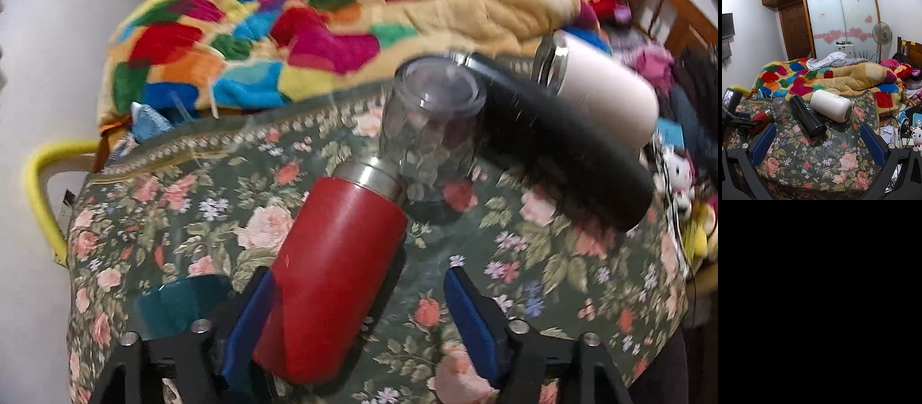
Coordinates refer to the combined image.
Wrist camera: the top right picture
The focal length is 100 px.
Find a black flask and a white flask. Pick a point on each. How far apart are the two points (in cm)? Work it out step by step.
Black flask: at (807, 117), depth ≈ 30.1 cm
White flask: at (829, 107), depth ≈ 31.0 cm
Gap across the image ≈ 7.5 cm
Depth gap = 31.0 − 30.1 = 0.9 cm
Total distance = √(gap across the image² + depth gap²) = √(7.5² + 0.9²) = 7.6 cm
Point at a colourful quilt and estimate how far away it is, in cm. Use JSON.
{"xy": [820, 80], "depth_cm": 76.9}
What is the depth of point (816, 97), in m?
0.345
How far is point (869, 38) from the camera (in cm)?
165.6
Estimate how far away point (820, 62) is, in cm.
105.4
